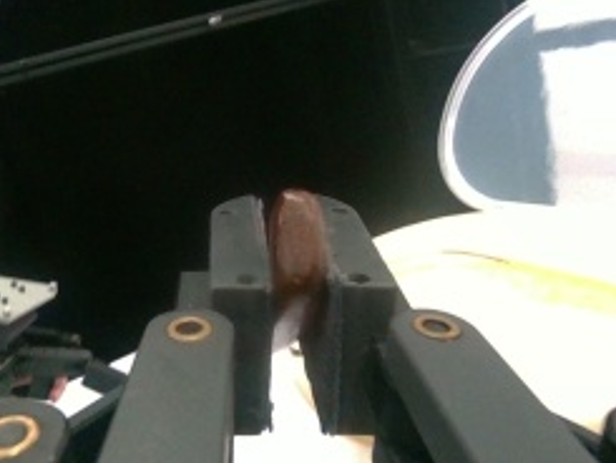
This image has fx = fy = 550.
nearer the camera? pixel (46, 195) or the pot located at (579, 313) the pot located at (579, 313)
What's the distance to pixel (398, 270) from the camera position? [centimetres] 35.0 centimeters
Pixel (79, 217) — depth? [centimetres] 122.6 centimeters
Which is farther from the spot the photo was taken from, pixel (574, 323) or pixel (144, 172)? pixel (144, 172)
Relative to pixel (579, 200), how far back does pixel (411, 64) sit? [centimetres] 125.8 centimeters
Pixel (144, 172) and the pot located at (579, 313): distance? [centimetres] 114.6 centimeters
